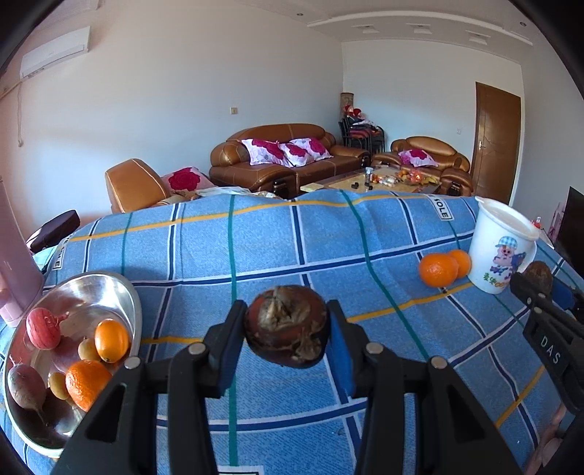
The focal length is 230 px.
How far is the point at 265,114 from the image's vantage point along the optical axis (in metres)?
2.678

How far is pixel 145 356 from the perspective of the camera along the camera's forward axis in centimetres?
15.8

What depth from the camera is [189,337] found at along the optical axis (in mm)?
181

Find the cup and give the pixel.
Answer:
[500,248]

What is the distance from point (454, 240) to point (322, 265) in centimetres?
20.8

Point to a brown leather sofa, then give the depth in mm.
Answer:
(281, 160), 2235 mm

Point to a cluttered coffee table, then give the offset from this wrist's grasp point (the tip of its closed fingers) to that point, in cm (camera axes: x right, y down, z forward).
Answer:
(383, 181), offset (79.7, -59.4, 150.4)

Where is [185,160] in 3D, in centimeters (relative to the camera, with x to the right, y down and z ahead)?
(-112.6, -100.6, 218.8)

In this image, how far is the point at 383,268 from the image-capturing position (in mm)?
251

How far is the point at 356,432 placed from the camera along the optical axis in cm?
10.6

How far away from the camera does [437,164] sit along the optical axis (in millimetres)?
2522

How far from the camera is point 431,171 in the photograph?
243.2 cm

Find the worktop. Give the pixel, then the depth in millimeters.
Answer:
(292, 241), 257 millimeters

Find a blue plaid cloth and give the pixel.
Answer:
(328, 237)

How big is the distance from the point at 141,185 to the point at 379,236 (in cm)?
118.8

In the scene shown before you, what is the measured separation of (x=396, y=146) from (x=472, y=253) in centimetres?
370.2

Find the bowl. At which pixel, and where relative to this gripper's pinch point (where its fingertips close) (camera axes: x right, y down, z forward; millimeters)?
(133, 307), offset (-138, 17, 34)

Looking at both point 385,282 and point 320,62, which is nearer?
point 385,282

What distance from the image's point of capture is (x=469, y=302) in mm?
187

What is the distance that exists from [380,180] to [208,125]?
6.479 feet

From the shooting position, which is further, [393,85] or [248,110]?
[393,85]

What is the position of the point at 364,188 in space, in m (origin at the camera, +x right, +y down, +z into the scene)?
(0.571, -0.444, 1.513)

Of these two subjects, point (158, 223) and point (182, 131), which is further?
point (182, 131)
